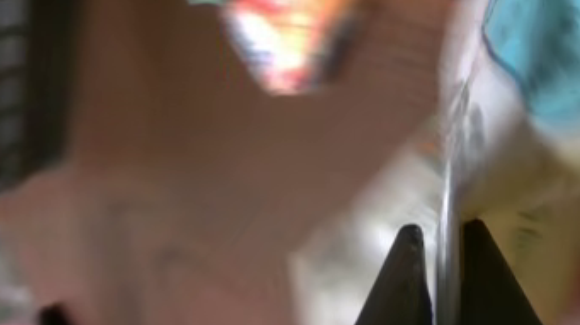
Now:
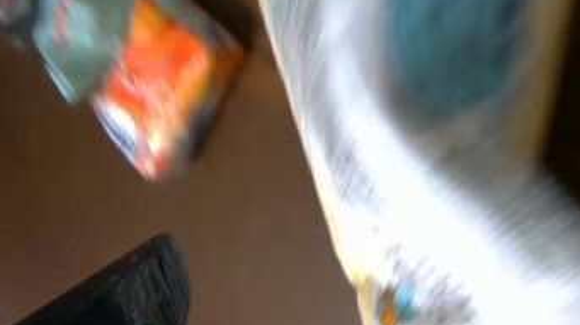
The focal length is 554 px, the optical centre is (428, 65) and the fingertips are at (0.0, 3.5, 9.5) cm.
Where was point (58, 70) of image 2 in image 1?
out of view
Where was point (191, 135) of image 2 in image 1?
[329, 52]
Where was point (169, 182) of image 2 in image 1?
[299, 99]
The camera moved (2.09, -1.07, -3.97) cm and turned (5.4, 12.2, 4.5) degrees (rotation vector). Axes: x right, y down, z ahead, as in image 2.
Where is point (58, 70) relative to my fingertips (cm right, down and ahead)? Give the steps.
Match in image 1: out of view, so can't triangulate
Estimated depth ≈ 24.3 cm
Right of the camera ≈ -16.4 cm
Down from the camera ≈ 0.2 cm
From the fingertips = (right, down, depth) - fingertips = (-16.4, 0.2, 24.3) - (0.0, 3.5, 9.5) = (-16.4, -3.3, 14.8) cm
Between the fingers? no
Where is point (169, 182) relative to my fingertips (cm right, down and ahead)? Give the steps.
Match in image 1: (299, 99)
Lens distortion: small
Without the rotation = (299, 99) rotated by (-5.4, -12.2, -4.5) degrees = (169, 173)
Shift in y = 173 - 182 = -9 px, too small to triangulate
Estimated depth ≈ 27.8 cm
Right of the camera = (x - centre x) × depth / focal length = (169 - 428) × 27.8 / 554 = -13.0 cm
Down from the camera = (y - centre y) × depth / focal length = (182 - 65) × 27.8 / 554 = 5.9 cm
From the fingertips = (right, down, depth) - fingertips = (-13.0, 5.9, 27.8) - (0.0, 3.5, 9.5) = (-13.0, 2.4, 18.3) cm
Between the fingers? no
